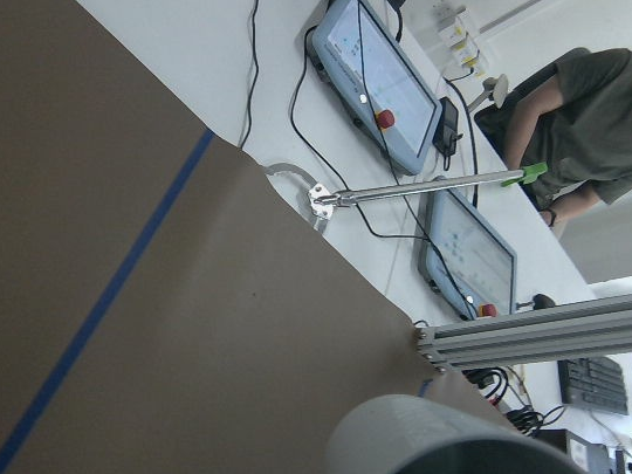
shallower of the surface at (122, 36) and the surface at (534, 272)	surface at (122, 36)
deeper of the surface at (23, 180) and the surface at (358, 320)	surface at (358, 320)
the surface at (459, 157) distance to camera (inches)	41.9
direct distance the surface at (534, 272)–the surface at (459, 157) (inches)	11.4
est. distance the surface at (160, 390) to the surface at (23, 180) (inches)	7.2
the surface at (160, 390) range from camera (inches)	16.0
